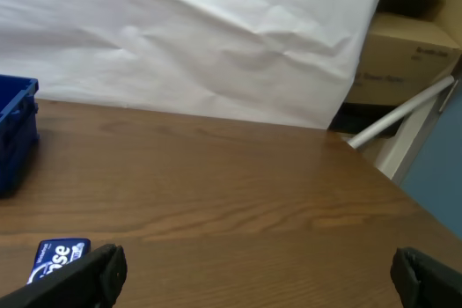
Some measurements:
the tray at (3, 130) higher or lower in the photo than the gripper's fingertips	higher
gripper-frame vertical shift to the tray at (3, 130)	down 3.9 cm
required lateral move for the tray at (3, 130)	left
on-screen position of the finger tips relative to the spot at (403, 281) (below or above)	above
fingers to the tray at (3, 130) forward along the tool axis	19.3 cm
